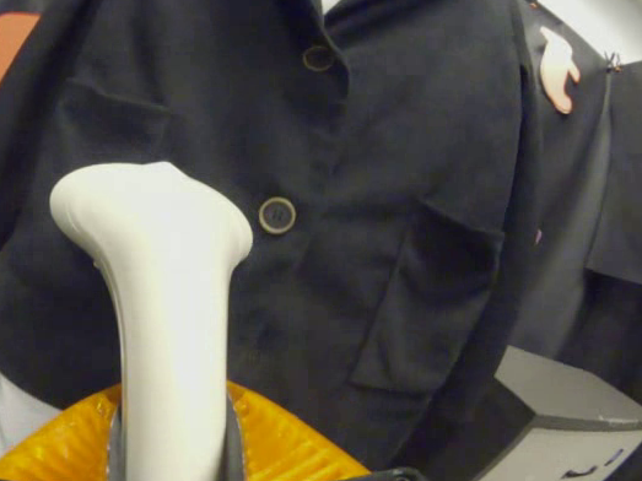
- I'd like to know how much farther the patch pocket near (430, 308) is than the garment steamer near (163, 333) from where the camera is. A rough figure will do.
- Around 16 centimetres.
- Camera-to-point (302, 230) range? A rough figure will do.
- Around 24 centimetres.
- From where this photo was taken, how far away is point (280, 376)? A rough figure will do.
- Around 23 centimetres.
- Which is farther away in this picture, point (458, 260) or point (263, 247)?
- Point (458, 260).
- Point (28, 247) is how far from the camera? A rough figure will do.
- Around 18 centimetres.
